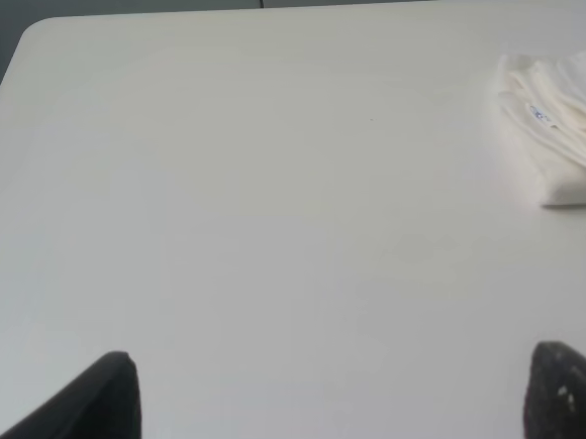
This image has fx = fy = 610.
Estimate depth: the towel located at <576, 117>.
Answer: Somewhere near 47.9 cm.
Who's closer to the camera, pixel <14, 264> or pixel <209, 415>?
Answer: Pretty sure it's pixel <209, 415>.
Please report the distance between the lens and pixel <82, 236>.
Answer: 44.7 cm.
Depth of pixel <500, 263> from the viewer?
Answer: The depth is 43.1 cm.
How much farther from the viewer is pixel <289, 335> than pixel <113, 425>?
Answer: 28.6 cm, approximately.
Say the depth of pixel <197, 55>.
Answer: Pixel <197, 55> sits about 58.1 cm away.
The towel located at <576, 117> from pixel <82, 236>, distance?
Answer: 38.6 cm
